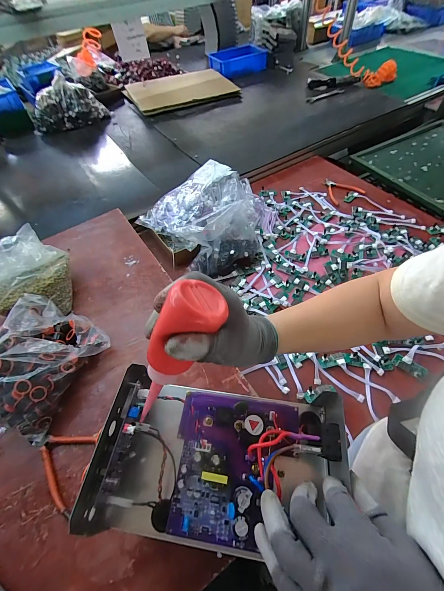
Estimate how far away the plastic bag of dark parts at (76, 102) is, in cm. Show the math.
Edges: (32, 114), (110, 114)
Physical span ≈ 34.9 cm
Span in pixels = 110 - 32 = 78 px
Focal length ≈ 270 px
Depth = focal length * physical span / span in pixels = 270 * 34.9 / 78 = 120.8 cm
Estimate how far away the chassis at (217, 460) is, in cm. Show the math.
Edges: (93, 451), (350, 484)
Physical span ≈ 26.6 cm
Span in pixels = sqrt((350 - 93)^2 + (484 - 451)^2) = 259 px
Depth = focal length * physical span / span in pixels = 270 * 26.6 / 259 = 27.7 cm
